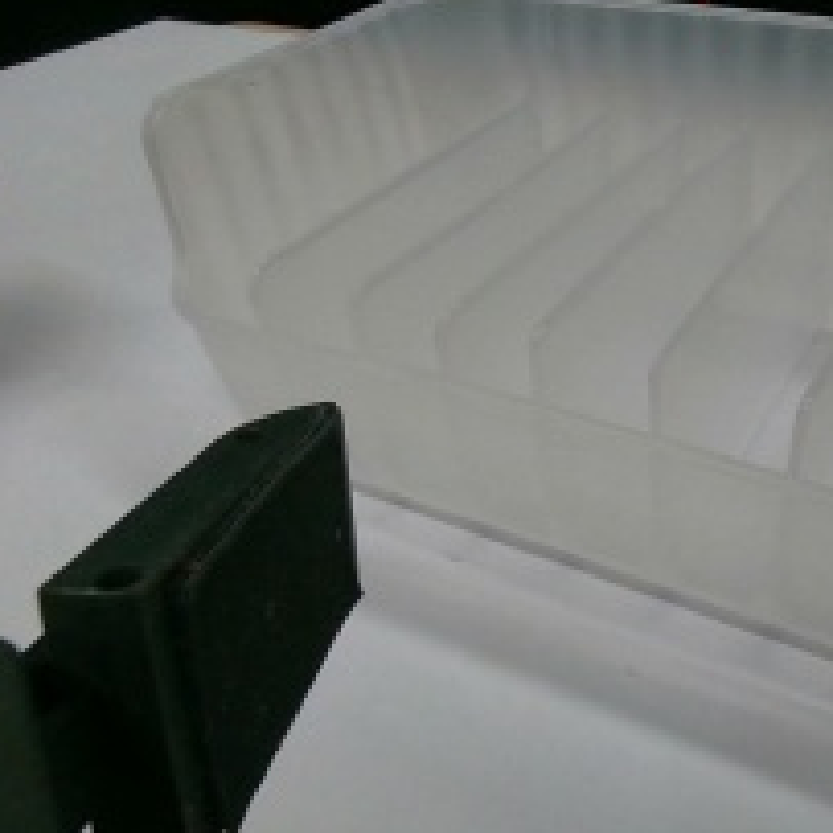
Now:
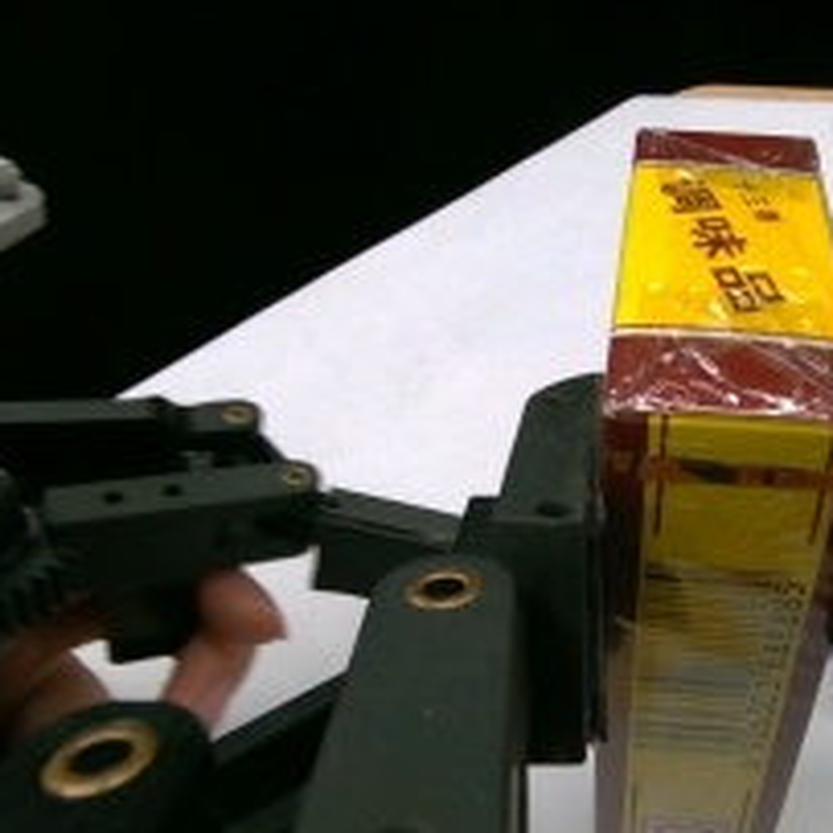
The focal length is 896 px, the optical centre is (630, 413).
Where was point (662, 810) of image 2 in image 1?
out of view
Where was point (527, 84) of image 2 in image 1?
[88, 16]
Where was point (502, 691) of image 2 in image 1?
on the gripper
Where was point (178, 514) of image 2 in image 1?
out of view
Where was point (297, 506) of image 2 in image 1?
moved
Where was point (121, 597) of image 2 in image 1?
out of view
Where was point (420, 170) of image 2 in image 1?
out of view
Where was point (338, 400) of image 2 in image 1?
out of view
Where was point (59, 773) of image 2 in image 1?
on the gripper
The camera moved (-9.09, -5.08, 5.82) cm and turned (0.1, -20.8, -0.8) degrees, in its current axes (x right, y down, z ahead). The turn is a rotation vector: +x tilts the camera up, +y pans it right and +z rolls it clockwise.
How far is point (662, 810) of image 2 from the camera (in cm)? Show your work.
Same point in image 1: out of view, so can't triangulate
Estimated depth ≈ 11.1 cm
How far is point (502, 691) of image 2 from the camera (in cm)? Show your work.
Same point in image 1: it moves with the camera, so can't triangulate
Estimated depth ≈ 5.9 cm
